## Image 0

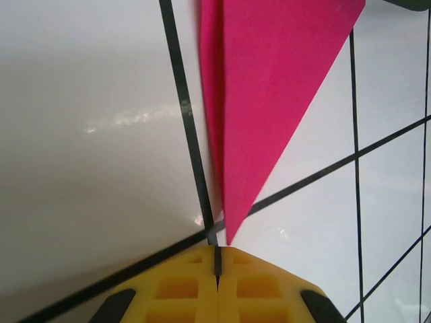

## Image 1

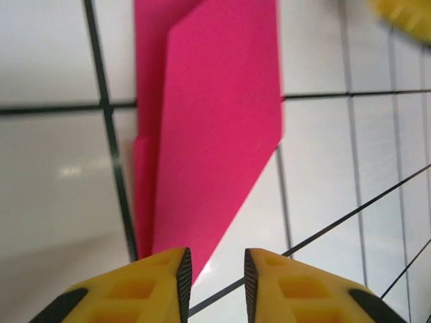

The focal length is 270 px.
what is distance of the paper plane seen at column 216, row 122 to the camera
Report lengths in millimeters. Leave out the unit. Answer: 136
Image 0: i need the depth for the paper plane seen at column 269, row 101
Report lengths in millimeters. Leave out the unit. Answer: 103
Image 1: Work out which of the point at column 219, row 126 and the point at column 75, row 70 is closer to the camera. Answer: point at column 75, row 70
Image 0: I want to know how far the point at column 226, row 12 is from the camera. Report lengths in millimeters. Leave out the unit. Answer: 86
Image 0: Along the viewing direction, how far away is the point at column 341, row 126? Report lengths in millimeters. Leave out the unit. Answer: 136
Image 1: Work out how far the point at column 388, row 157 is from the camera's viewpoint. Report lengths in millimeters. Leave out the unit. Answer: 273
